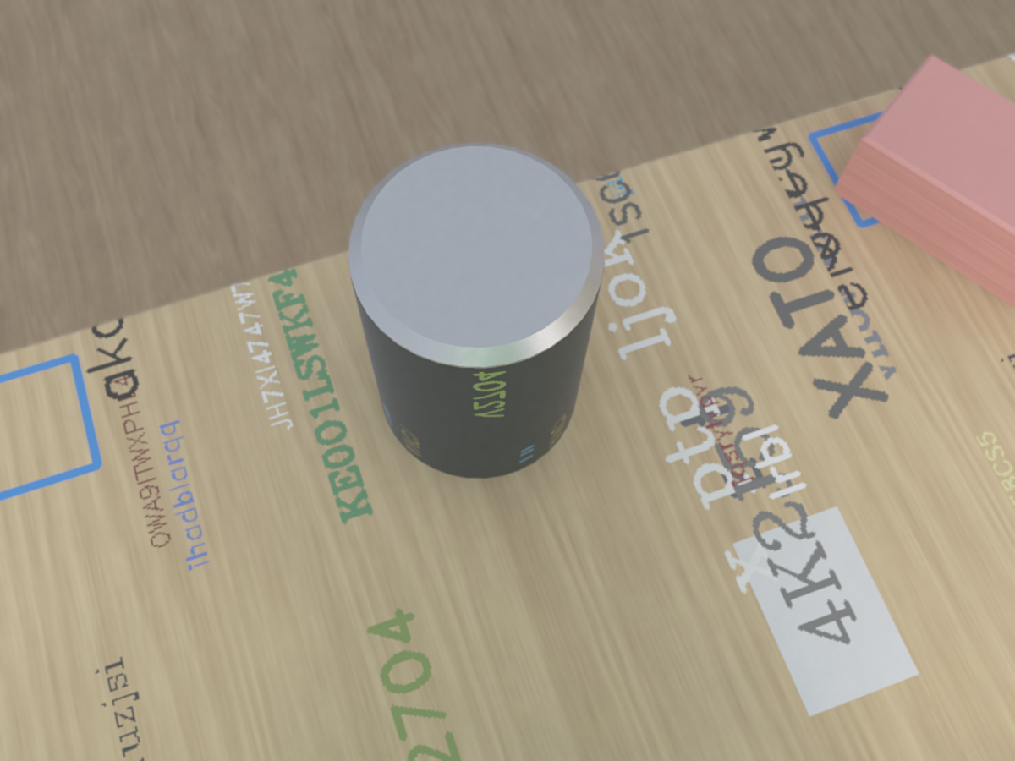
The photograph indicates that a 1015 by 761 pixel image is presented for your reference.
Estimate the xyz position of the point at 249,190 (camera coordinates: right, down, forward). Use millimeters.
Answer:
(-337, -248, 1396)

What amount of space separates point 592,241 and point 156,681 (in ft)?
0.69

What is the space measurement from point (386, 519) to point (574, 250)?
5.31 inches

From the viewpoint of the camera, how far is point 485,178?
0.31m

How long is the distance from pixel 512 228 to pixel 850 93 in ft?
4.30

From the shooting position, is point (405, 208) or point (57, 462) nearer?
point (405, 208)

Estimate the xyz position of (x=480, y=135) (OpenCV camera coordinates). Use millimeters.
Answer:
(-37, -329, 1437)

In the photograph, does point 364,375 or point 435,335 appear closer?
point 435,335

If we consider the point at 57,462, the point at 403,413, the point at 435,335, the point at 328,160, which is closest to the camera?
the point at 435,335

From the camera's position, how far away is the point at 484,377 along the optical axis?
30.1cm

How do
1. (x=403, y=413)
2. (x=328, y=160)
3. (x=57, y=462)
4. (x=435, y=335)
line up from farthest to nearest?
(x=328, y=160) → (x=57, y=462) → (x=403, y=413) → (x=435, y=335)

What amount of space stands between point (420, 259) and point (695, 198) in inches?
6.98

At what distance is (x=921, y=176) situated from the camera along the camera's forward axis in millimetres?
403

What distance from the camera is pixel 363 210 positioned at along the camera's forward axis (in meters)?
0.31

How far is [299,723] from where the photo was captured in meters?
0.36

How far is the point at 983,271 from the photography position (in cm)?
41.9

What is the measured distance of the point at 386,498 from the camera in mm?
389

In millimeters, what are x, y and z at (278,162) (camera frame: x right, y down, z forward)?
(-303, -288, 1414)

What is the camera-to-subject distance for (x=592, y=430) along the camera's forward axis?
0.40m

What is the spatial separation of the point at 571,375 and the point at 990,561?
174mm

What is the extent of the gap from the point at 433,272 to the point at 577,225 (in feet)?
0.14

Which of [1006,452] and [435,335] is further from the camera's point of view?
[1006,452]

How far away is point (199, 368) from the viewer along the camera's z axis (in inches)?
16.04
